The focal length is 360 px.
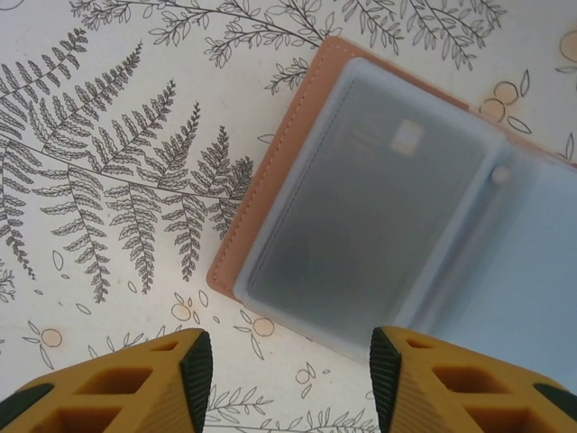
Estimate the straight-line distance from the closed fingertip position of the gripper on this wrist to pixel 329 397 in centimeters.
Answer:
6.9

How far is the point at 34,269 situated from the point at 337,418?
139mm

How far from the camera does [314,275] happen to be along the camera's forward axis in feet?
0.43

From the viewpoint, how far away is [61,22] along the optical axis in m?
0.13

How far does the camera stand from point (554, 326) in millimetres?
133

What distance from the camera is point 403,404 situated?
0.231 ft

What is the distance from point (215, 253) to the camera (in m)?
0.14

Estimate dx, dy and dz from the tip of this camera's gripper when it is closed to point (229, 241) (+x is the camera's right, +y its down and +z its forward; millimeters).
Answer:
(-24, -24, 43)

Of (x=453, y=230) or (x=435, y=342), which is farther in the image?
(x=453, y=230)

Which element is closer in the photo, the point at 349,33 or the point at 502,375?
the point at 502,375

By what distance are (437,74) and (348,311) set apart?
0.309 feet

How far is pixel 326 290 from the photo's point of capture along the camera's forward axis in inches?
5.19

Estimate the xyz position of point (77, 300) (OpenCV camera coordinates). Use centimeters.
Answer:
(-8.7, 3.5, 14.5)

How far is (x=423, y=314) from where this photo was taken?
134 millimetres

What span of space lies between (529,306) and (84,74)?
0.625 feet

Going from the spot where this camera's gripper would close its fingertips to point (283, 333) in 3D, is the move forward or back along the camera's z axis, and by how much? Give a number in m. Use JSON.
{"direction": "forward", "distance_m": 0.051}

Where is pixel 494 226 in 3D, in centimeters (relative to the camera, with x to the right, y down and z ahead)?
(7.5, 0.4, 12.9)

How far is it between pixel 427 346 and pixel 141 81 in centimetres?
13.1

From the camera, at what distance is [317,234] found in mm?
129

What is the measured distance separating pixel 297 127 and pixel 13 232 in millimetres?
121

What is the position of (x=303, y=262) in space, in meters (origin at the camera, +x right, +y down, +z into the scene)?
(0.005, 0.017, 0.129)

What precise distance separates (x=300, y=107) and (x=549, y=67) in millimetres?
93

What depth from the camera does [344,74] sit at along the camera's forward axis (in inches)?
4.82

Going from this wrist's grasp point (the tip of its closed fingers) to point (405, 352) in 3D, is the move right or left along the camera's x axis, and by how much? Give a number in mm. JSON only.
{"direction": "right", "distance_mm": 24}
